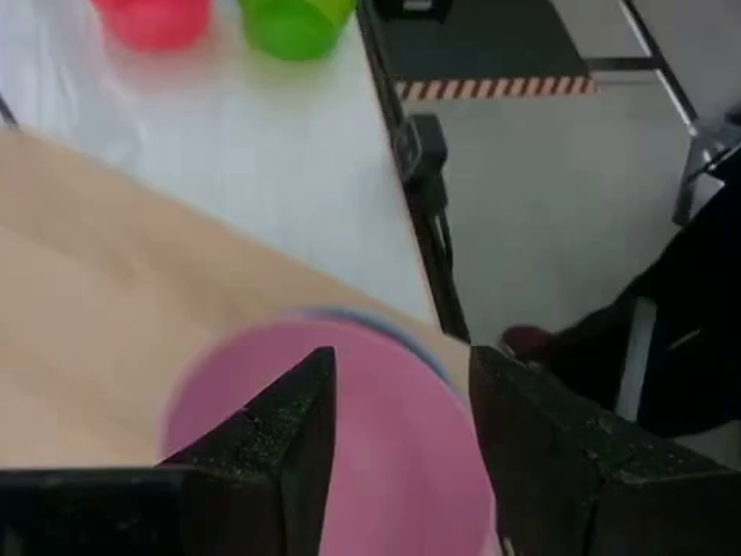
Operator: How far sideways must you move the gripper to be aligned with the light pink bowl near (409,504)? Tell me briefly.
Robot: 1.5 cm right.
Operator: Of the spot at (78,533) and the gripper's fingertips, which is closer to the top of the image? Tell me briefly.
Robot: The gripper's fingertips are closer to the top edge than the spot at (78,533).
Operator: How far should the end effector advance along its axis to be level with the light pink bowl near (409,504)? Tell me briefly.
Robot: Around 9.4 cm forward.
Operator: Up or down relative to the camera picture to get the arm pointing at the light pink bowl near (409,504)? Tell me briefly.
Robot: Shift down, then it points at the light pink bowl near (409,504).
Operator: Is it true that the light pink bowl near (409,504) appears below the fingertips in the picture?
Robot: Yes.
